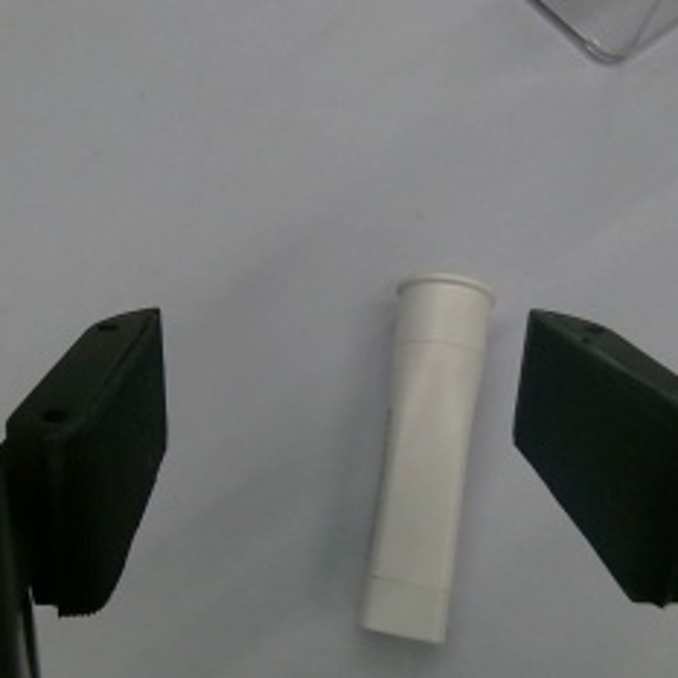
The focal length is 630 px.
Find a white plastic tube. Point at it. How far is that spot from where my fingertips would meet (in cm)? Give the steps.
Where the fingertips would meet: at (359, 360), depth ≈ 11.2 cm
White plastic tube: at (446, 301), depth ≈ 16.1 cm
Forward = object depth − fingertip depth = 16.1 − 11.2 = 4.9 cm
Right of the fingertips ≈ 2.7 cm
Down from the fingertips ≈ -1.4 cm
Total distance = √(forward² + right² + down²) = √(4.9² + 2.7² + (-1.4)²) = 5.8 cm
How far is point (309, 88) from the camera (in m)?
0.216
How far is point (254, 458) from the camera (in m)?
0.180
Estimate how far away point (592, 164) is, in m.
0.198
